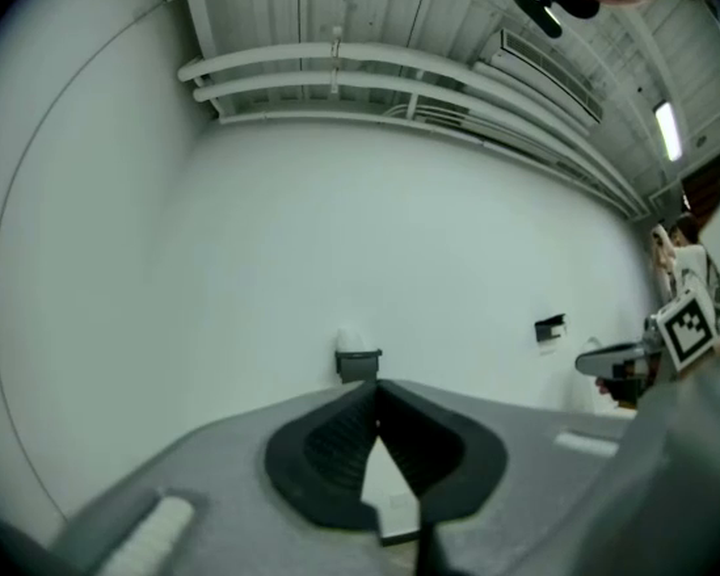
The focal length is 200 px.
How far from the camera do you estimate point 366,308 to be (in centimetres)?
93.3

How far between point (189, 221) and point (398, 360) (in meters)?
1.38

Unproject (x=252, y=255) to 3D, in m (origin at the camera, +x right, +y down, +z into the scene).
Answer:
(-0.545, -0.164, 0.928)

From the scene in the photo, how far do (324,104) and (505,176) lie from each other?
5.483 ft

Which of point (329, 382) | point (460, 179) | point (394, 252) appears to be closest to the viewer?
point (329, 382)

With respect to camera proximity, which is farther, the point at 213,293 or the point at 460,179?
the point at 460,179

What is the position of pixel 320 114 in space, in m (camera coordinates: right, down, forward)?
(-0.303, -1.274, 1.162)

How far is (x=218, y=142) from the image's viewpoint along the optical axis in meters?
1.09

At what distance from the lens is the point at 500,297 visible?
3.353ft

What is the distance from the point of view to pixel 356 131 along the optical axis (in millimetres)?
1231

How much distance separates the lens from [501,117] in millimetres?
1060

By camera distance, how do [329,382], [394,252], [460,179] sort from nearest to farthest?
[329,382], [394,252], [460,179]

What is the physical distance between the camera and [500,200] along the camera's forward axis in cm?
121.4

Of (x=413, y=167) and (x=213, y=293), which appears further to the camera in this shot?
(x=413, y=167)

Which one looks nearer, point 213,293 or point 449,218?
point 213,293

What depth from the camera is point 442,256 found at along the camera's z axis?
1.04 meters

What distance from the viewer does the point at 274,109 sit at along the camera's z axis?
3.995ft

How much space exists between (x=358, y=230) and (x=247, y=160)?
2.988 ft

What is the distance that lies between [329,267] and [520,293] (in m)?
1.18

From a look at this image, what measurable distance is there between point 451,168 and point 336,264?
1.13m

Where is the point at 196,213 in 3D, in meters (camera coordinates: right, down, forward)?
(-0.971, -0.434, 0.940)

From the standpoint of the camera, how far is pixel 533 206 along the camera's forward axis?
126.3 centimetres

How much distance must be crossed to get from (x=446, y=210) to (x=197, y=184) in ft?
5.29
